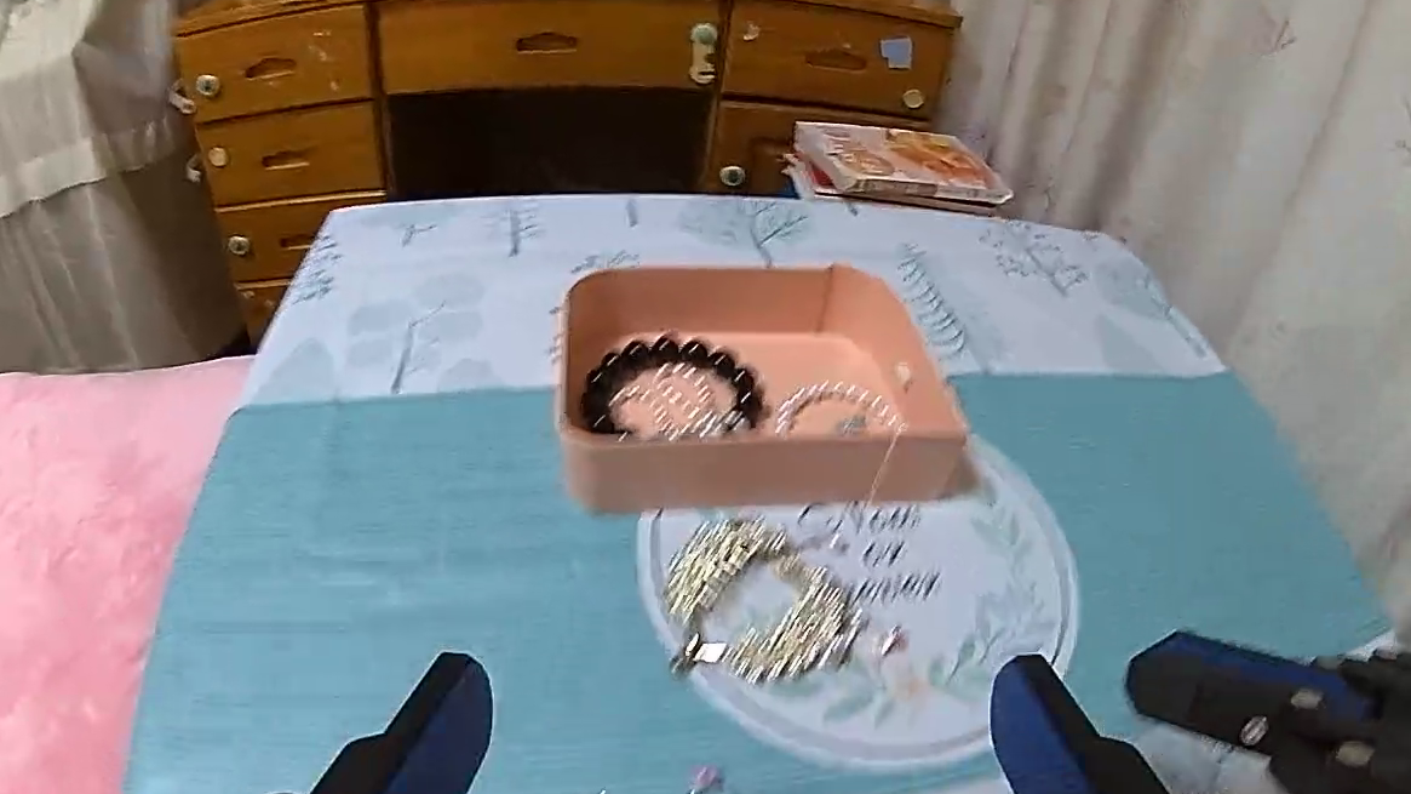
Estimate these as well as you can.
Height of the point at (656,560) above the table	0.0 cm
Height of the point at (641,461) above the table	3.4 cm
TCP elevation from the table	14.1 cm
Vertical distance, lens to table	26.1 cm
